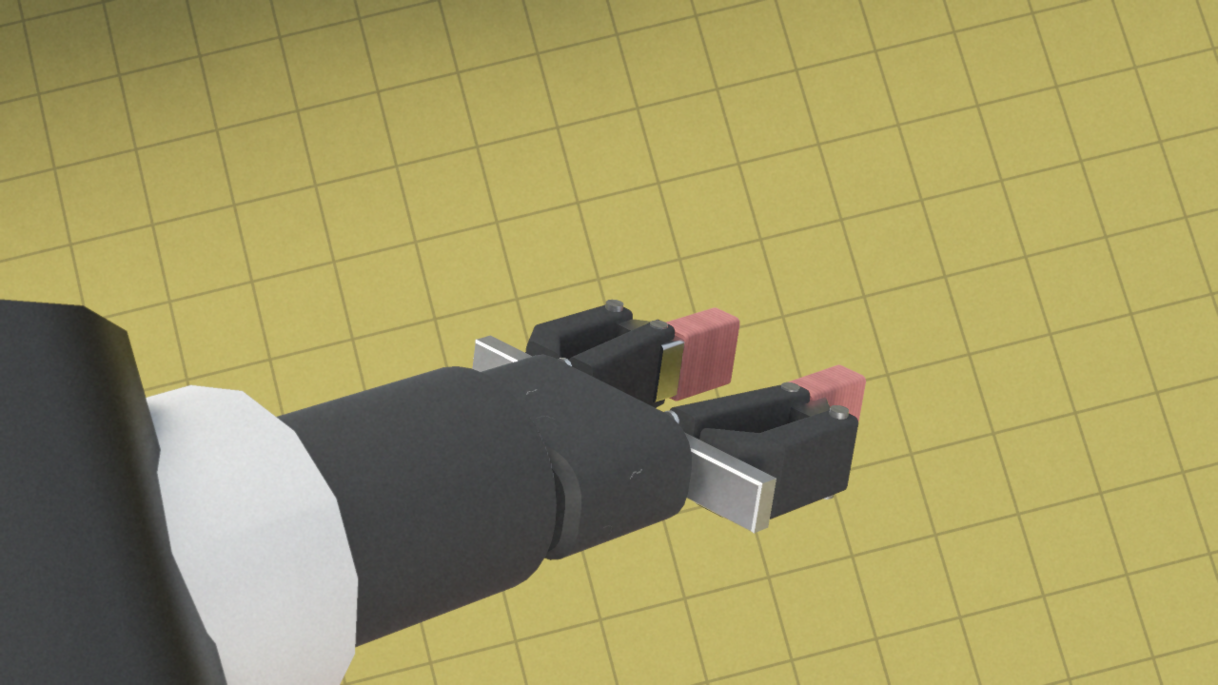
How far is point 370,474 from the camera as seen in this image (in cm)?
58.4

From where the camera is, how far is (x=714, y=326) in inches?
28.01

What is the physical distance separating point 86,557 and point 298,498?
5.9 centimetres

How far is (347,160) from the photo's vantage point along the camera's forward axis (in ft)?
3.06

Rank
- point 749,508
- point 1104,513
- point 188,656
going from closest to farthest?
point 188,656, point 749,508, point 1104,513

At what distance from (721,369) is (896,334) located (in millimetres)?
206

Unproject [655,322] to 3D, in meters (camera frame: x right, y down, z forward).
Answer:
(0.011, -0.005, 0.703)

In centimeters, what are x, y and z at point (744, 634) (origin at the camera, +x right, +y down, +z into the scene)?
(4.2, 9.1, 88.7)

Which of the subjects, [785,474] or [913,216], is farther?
[913,216]

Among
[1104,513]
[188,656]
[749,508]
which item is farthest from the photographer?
[1104,513]

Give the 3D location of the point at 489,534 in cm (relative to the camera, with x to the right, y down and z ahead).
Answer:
(-2.5, 4.1, 60.5)

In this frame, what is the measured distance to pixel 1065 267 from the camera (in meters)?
0.92

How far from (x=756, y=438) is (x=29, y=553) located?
20.2 cm

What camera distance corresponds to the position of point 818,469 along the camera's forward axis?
0.66 m

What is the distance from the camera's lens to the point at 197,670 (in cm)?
52.2

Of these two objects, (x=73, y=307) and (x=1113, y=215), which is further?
(x=1113, y=215)

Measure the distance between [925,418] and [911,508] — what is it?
3.0 centimetres

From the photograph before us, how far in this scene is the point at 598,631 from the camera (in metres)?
0.89

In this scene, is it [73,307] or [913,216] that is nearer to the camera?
[73,307]

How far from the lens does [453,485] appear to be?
0.60m

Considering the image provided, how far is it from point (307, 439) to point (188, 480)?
0.04m

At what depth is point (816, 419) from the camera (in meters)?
0.67

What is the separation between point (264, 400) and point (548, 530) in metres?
0.31
